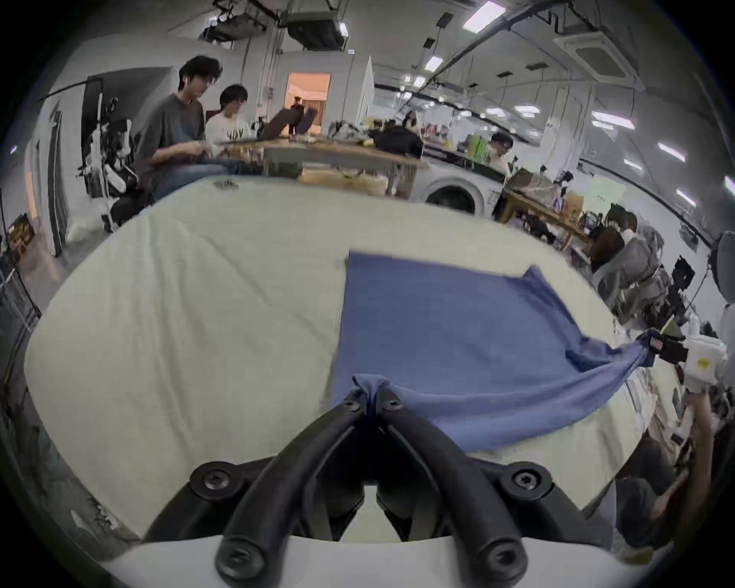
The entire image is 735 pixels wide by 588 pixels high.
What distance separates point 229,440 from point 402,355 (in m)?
0.230

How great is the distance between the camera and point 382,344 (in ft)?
0.944

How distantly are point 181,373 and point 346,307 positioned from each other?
0.247 meters

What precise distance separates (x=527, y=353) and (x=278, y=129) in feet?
4.362

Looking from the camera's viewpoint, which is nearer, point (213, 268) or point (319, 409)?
point (319, 409)

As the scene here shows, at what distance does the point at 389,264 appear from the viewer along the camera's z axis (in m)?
0.435

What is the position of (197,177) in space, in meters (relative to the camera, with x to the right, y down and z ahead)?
(-0.869, -0.600, 0.783)

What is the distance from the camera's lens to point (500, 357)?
0.307m

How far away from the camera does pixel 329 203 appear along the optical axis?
2.204 ft

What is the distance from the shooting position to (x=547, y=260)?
0.780 meters

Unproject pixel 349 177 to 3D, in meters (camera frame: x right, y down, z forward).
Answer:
(-0.137, -0.886, 1.491)

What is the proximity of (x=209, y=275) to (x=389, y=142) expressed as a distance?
109.3 cm

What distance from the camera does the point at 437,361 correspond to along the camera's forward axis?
0.282 m

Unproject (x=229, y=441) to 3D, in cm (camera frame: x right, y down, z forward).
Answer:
(-13.7, 14.5, 15.5)

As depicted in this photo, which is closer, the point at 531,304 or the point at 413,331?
the point at 413,331

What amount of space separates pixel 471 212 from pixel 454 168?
1.112 ft

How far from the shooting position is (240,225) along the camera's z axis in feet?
1.505

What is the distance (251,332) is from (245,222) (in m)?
0.348

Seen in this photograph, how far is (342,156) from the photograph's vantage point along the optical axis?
0.958m

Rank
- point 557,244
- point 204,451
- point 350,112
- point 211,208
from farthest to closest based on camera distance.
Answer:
point 350,112, point 557,244, point 211,208, point 204,451

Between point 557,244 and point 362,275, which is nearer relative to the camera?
point 362,275

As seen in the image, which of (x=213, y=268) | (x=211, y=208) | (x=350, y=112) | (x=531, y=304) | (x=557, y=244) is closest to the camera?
(x=213, y=268)

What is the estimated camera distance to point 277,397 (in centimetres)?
20.5
